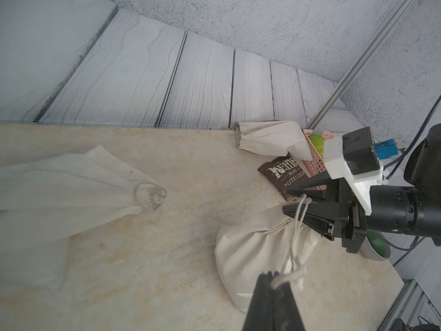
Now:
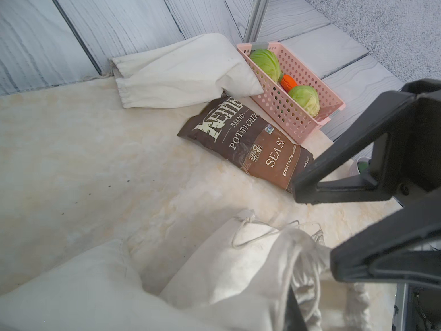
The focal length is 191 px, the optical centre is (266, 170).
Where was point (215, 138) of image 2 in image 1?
[277, 177]
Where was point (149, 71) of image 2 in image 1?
[255, 134]
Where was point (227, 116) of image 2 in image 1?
[287, 168]
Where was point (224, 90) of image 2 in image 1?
[288, 153]
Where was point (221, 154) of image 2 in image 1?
[277, 188]
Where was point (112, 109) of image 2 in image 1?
[231, 146]
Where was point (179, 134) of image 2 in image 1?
[258, 169]
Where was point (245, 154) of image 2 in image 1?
hidden
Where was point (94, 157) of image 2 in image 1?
[220, 167]
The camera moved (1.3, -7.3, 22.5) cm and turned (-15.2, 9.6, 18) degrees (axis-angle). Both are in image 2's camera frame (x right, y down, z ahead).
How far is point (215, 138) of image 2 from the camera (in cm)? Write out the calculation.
In image 1: (277, 177)
Lens distortion: small
With the camera's turn undone = (277, 177) rotated by (15.2, -9.6, -18) degrees = (239, 127)
Parallax in x = 239 - 215 = 24 px
Pixels from centre = 239 - 266 = -27 px
Depth = (focal length * move right - pixels from centre * move ahead) / parallax = (191 * 1.3 - (-27) * 22.5) / 24 = (248.3 - (-607.5)) / 24 = 855.8 / 24 = 35.7 cm
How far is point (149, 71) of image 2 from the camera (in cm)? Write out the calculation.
In image 1: (255, 134)
Lens distortion: small, but non-square pixels can throw off triangulation
Depth by eye ≈ 32.7 cm
